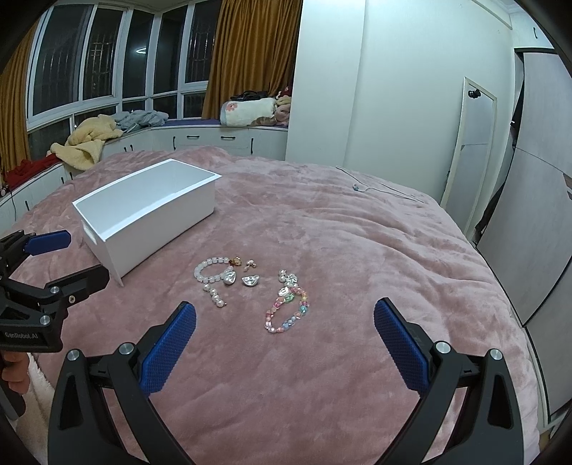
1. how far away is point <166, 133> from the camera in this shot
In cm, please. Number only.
172.3
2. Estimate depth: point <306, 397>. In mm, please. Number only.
211
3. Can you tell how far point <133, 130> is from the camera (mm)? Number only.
1534
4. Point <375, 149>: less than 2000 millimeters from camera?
Yes.
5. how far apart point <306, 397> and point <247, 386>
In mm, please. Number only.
72
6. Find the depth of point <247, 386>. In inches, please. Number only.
8.7
